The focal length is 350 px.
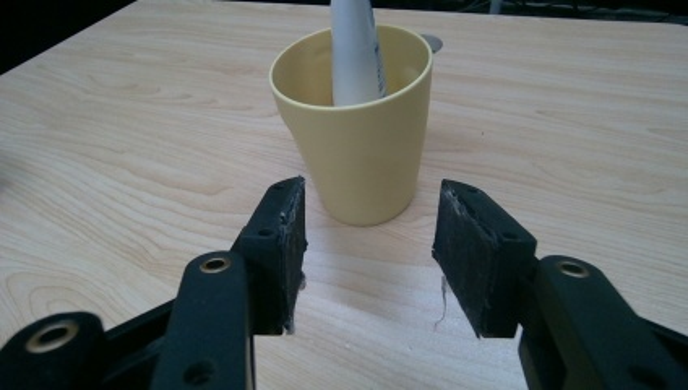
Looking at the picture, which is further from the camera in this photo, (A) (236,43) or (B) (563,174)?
(A) (236,43)

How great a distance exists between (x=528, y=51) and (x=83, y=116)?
1.565ft

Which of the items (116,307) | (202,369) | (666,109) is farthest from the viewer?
(666,109)

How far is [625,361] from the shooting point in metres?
0.049

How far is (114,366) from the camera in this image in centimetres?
6.0

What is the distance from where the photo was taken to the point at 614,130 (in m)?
0.261

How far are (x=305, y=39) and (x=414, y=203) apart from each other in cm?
12.6

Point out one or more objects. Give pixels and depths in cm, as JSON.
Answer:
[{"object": "tube", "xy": [354, 49], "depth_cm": 16.7}, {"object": "mug", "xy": [357, 122], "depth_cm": 16.2}]

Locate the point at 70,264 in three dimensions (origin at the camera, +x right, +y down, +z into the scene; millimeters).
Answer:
(-198, 50, 253)

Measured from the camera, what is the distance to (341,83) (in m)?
0.181

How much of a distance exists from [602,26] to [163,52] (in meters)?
0.518

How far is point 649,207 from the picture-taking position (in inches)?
8.48

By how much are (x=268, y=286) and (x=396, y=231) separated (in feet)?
0.533

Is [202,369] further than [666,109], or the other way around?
[666,109]

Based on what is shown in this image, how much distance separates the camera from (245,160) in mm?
299

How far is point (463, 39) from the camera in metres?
0.378

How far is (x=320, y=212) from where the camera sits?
0.822 ft

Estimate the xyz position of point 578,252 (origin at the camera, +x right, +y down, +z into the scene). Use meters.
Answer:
(0.136, 0.034, 0.203)
